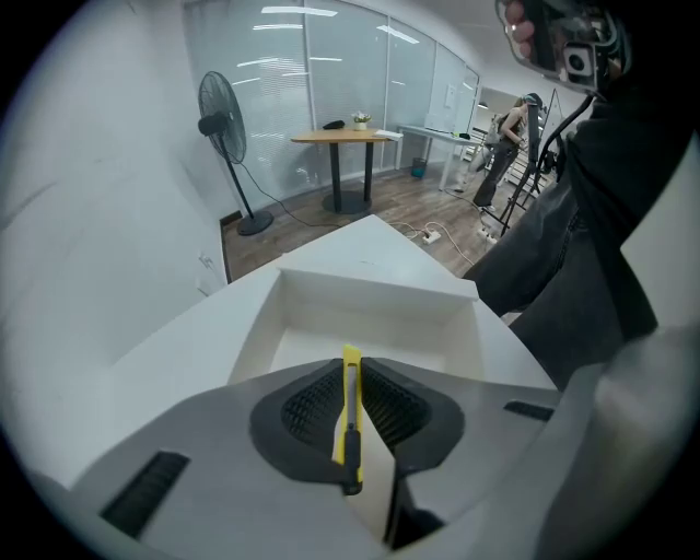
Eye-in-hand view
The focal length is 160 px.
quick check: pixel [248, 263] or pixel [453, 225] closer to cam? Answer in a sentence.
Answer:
Comparing pixel [248, 263] with pixel [453, 225], the nearer to the camera is pixel [248, 263].
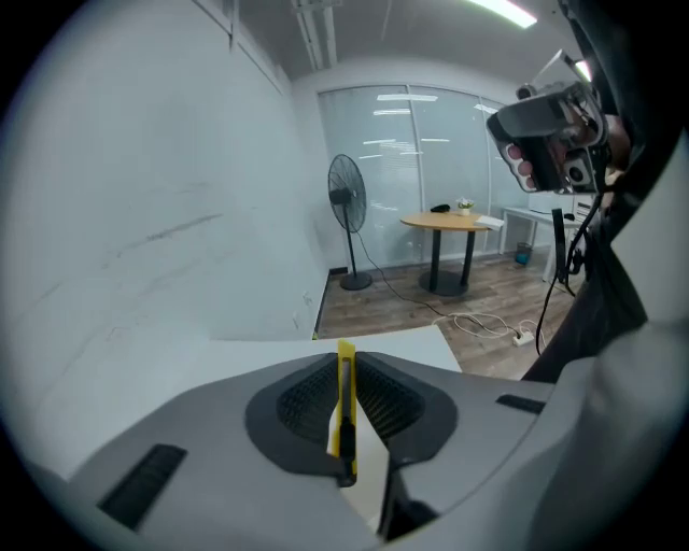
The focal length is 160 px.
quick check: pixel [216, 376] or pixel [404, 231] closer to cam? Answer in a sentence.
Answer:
Comparing pixel [216, 376] with pixel [404, 231], the nearer to the camera is pixel [216, 376].
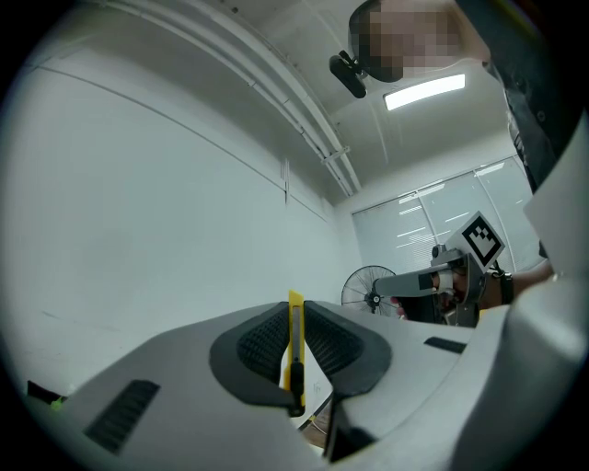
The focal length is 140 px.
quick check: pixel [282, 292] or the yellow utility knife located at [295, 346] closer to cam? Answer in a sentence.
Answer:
Comparing pixel [282, 292] with the yellow utility knife located at [295, 346], the nearer to the camera is the yellow utility knife located at [295, 346].
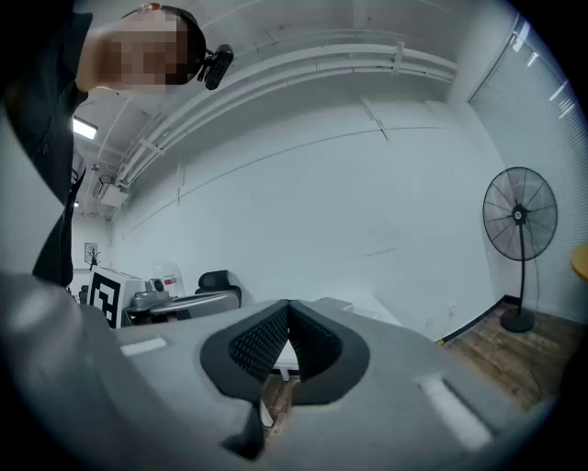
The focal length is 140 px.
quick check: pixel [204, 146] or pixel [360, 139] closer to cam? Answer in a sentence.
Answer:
Comparing pixel [204, 146] with pixel [360, 139], the nearer to the camera is pixel [360, 139].
